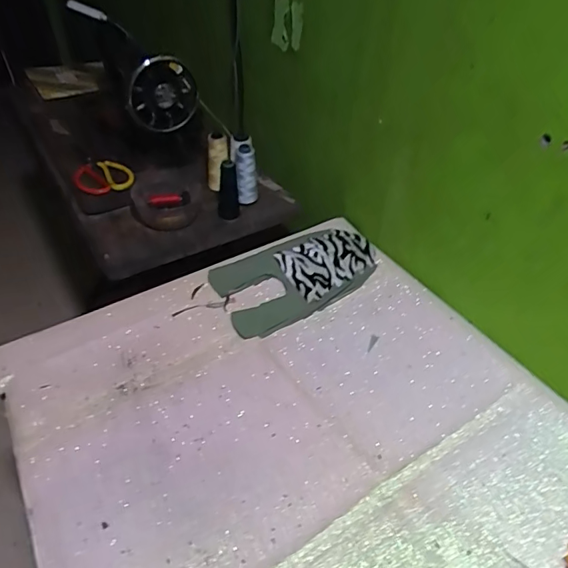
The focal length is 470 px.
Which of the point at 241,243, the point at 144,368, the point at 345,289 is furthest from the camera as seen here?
the point at 241,243

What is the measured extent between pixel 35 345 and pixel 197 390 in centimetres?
23.7

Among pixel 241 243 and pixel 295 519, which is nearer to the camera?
pixel 295 519

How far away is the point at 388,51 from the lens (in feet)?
2.183

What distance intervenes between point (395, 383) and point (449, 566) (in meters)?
0.221

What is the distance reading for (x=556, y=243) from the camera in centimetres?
57.3

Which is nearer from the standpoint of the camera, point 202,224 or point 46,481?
point 46,481

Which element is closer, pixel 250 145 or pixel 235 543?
pixel 235 543

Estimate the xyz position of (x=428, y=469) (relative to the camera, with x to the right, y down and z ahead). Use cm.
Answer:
(16.8, 21.5, 54.6)

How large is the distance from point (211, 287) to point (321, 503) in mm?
355

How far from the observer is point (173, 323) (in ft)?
2.260

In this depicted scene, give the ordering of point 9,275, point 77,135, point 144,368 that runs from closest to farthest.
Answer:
point 144,368 < point 77,135 < point 9,275

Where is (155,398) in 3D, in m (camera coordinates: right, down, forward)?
(-0.165, 0.147, 0.604)

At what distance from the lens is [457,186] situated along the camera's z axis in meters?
0.667

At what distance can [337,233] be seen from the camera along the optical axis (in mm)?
841

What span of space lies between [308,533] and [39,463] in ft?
1.009

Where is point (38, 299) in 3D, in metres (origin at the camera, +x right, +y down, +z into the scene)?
(-0.807, 0.051, 1.546)

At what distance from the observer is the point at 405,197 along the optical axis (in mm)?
766

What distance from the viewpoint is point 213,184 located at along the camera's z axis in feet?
3.098

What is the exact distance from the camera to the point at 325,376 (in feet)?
2.083

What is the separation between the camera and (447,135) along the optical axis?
2.124ft

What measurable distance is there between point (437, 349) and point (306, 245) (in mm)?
275

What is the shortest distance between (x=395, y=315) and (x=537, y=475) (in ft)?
0.921
